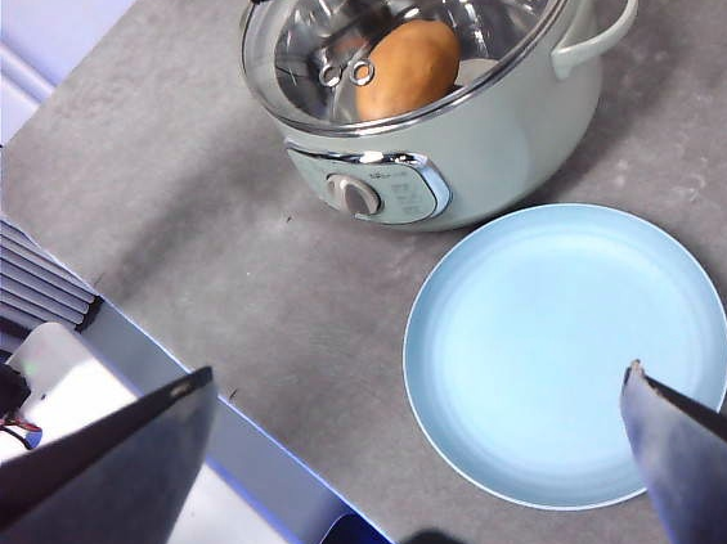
1. how far sideways is the plate at <530, 320> from the tool tip
To be in line with the plate at <530, 320>, the fingertips should slide 3.0 in to the right.
2. After a 30 in push forward along its pointing axis, is the end effector still shy of the tan potato at <416, 61>? (Y/N)
N
3. Is the lid at <310, 40> right of the gripper or left of it?
With the gripper as reference, the lid at <310, 40> sits to the left.
4. To line the hand up with the tan potato at <416, 61>, how far left or right, and how far up or down?
The lateral and vertical move bringing the gripper in line with the tan potato at <416, 61> is 0.1 in to the left and 2.5 in up.
